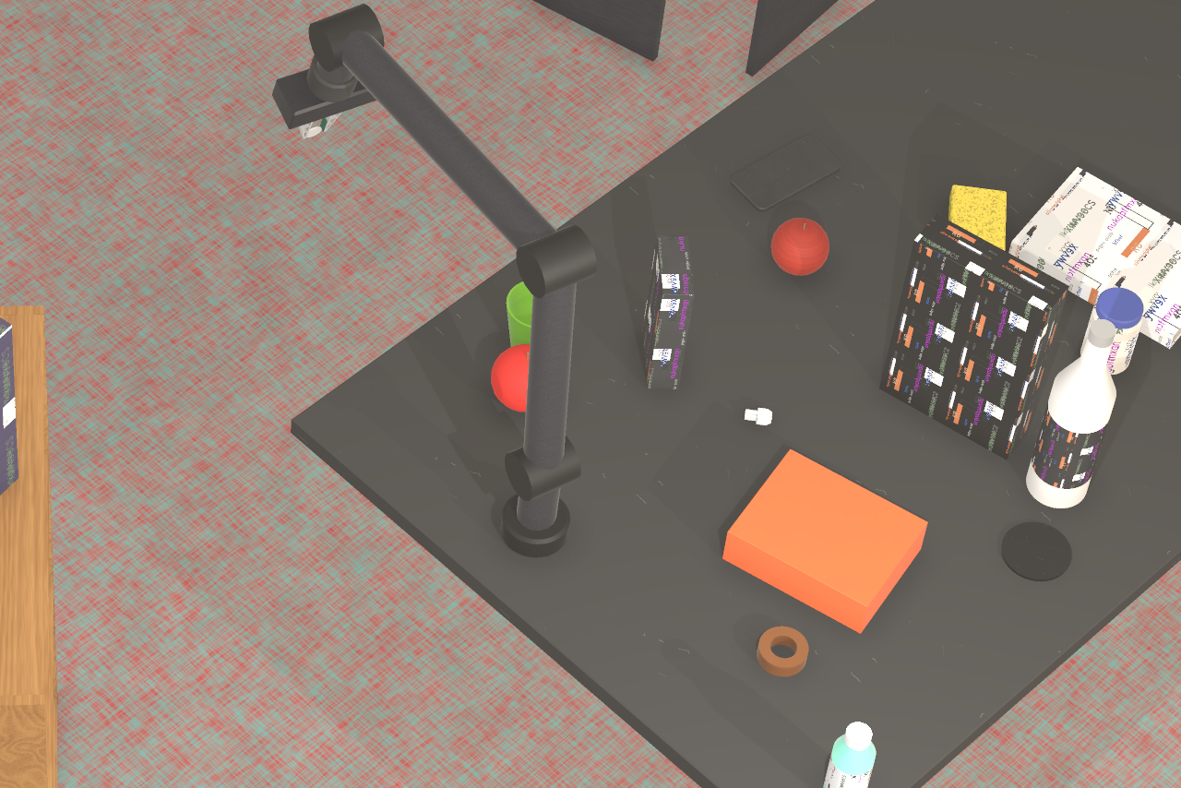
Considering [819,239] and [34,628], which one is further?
[819,239]

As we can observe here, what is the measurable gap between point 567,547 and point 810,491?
0.980 feet

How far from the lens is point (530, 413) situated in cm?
449.9

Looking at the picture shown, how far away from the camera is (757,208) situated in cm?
503.6

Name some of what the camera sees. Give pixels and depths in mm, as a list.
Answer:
- box (972, 336): 4704 mm
- jar (1125, 320): 4837 mm

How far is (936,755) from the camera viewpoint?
454.3cm

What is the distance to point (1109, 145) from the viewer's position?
16.945 ft

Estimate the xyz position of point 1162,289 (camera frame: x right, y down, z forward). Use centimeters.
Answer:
(72.7, -13.3, 498.1)

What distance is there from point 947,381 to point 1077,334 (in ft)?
0.836

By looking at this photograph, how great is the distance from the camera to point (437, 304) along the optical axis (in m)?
6.071

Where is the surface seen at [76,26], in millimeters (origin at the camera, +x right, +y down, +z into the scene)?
(-837, -598, 6367)

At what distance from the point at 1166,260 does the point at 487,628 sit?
123.5cm

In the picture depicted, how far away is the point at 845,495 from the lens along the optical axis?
4.694 metres

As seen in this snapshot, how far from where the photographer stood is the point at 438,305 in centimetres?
607.0

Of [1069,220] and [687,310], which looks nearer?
[687,310]

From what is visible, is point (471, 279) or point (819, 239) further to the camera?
point (471, 279)

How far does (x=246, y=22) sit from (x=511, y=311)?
5.647 feet

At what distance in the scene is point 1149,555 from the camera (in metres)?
4.751
